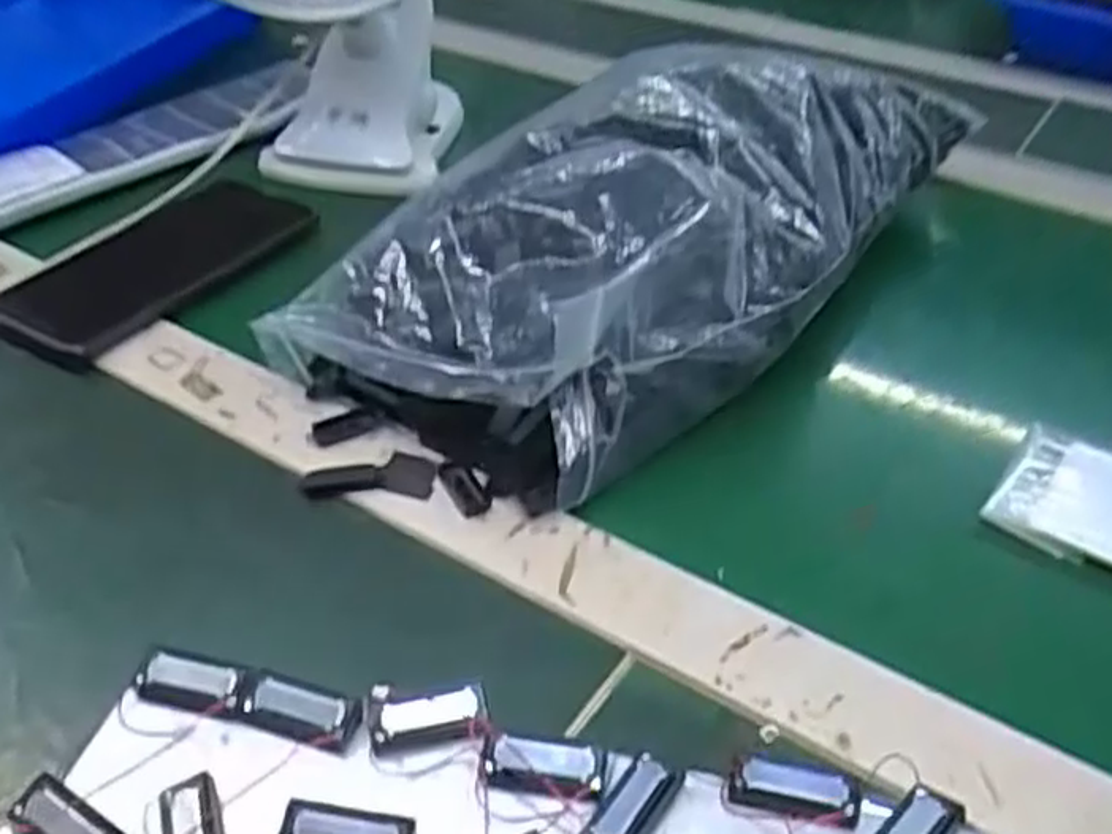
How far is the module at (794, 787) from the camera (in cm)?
22.1
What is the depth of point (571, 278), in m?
0.455
